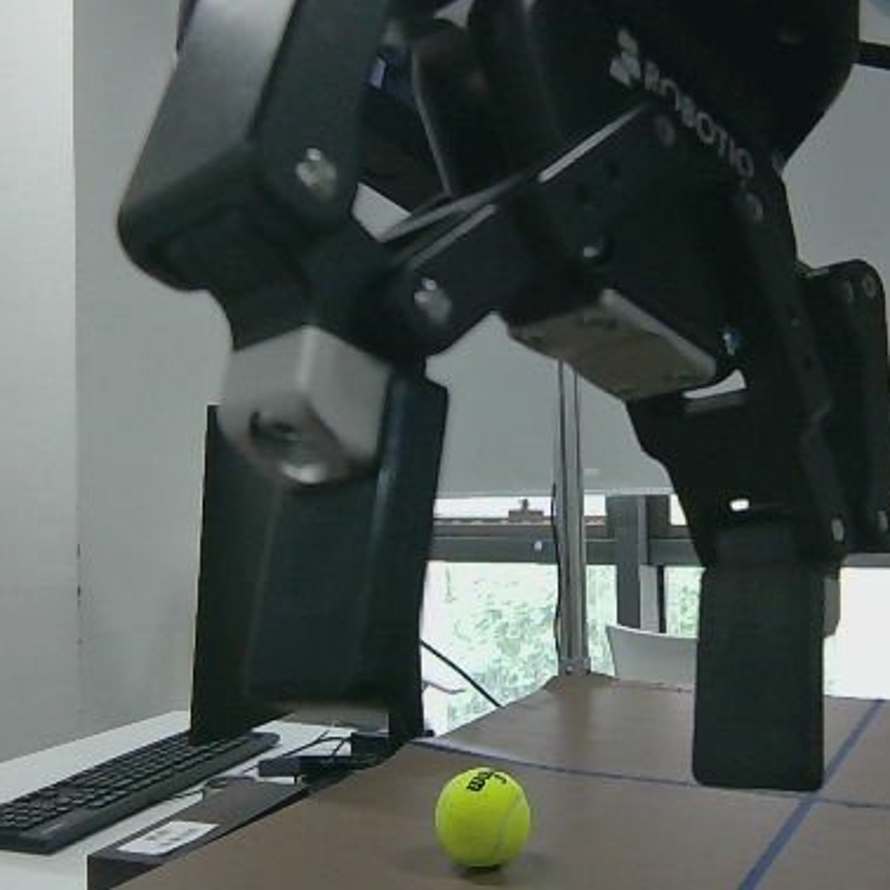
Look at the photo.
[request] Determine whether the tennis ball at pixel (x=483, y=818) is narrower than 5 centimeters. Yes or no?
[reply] No.
